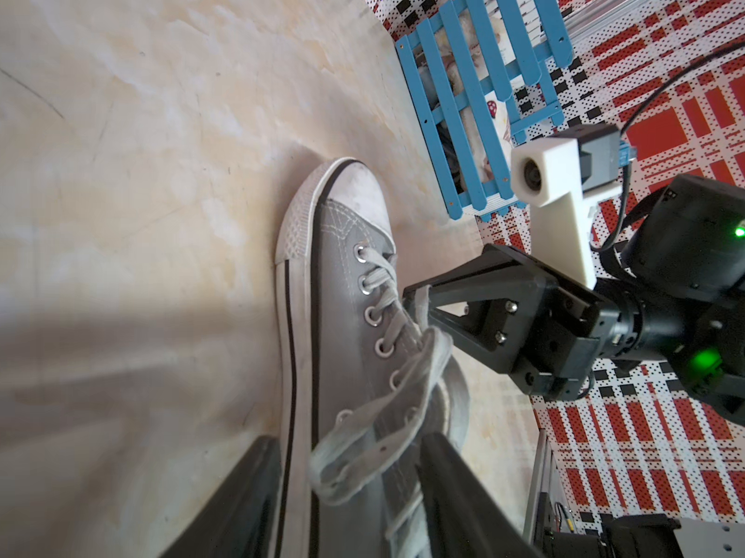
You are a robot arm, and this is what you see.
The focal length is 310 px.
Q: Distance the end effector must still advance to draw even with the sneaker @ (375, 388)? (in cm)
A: 3.8 centimeters
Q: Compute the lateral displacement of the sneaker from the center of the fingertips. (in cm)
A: right: 1.2 centimeters
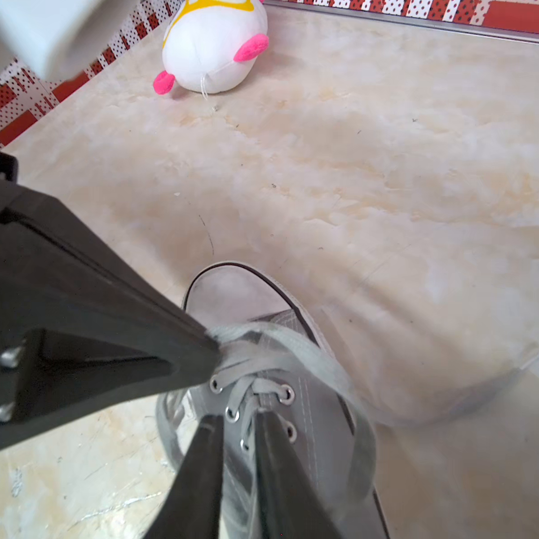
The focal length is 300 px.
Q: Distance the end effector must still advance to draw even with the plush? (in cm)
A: 31.7 centimeters
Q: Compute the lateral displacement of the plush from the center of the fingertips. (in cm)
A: left: 2.3 centimeters
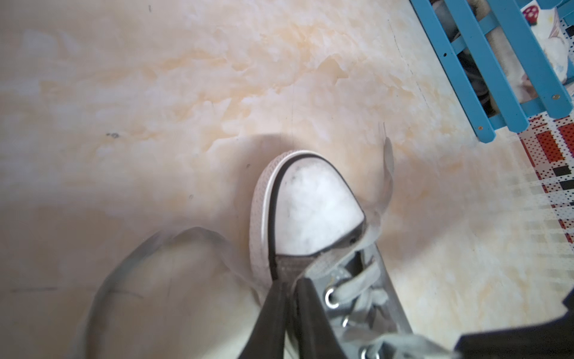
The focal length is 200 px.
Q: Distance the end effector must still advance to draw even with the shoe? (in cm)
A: 2.2 centimeters
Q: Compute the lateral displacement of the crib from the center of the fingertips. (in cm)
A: right: 30.8 centimeters
